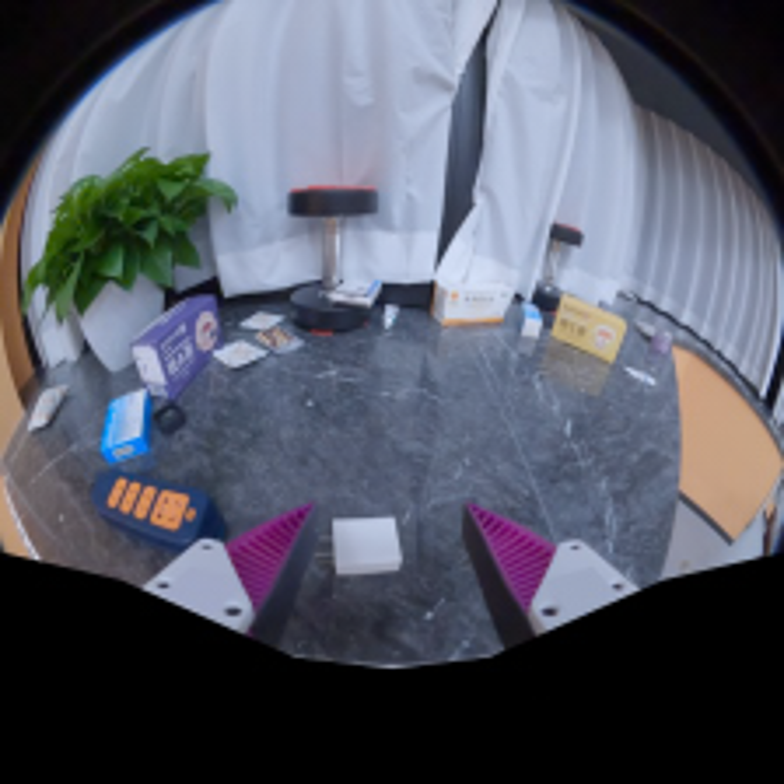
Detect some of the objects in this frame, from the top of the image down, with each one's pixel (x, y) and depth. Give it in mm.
small black round object: [320, 201]; 417 mm
small black round object: [565, 232]; 671 mm
white and orange box: [453, 302]; 605 mm
small black round object: [309, 309]; 528 mm
small white blue box: [530, 316]; 626 mm
white packet: [260, 320]; 578 mm
yellow box: [593, 330]; 577 mm
purple box: [180, 344]; 371 mm
white packet: [239, 355]; 466 mm
small black round object: [169, 418]; 324 mm

